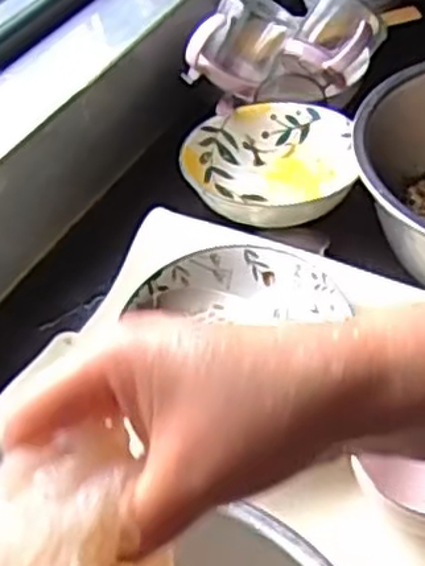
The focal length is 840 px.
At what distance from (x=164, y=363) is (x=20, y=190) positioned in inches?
20.79

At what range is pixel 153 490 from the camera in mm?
254

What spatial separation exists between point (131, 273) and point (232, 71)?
29.9 cm

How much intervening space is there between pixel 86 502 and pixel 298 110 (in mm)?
673

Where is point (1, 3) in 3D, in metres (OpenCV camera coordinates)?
(-0.236, -0.313, 0.907)

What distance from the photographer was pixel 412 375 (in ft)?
0.871

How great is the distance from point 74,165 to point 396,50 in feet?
1.751

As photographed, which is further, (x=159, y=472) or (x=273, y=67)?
(x=273, y=67)

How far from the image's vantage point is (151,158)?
2.962 ft

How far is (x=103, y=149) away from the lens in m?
0.840

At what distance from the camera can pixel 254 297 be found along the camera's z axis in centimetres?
70.7

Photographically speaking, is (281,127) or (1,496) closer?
(1,496)

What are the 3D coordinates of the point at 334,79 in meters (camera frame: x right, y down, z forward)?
(0.131, -0.218, 0.880)

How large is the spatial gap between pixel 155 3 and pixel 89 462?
2.546ft

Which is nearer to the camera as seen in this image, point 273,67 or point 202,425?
point 202,425

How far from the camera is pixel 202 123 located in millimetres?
857

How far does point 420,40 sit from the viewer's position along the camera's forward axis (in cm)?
113.4

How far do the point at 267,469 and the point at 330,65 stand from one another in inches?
26.97

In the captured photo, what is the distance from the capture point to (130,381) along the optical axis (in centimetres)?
26.5

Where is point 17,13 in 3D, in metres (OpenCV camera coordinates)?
(-0.221, -0.305, 0.920)

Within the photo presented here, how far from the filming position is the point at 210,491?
254 mm
